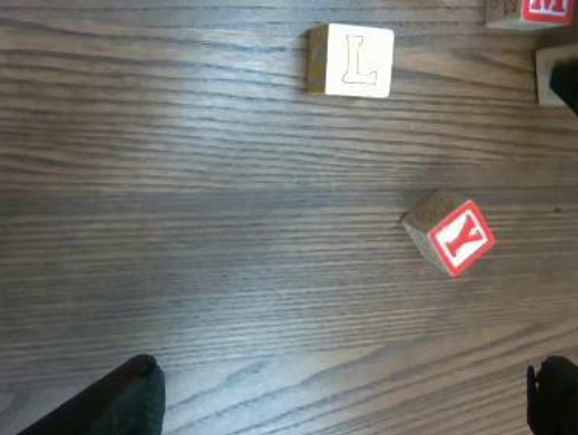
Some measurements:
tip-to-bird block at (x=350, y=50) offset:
0.3 cm to the right, then 3.7 cm up, then 15.1 cm forward
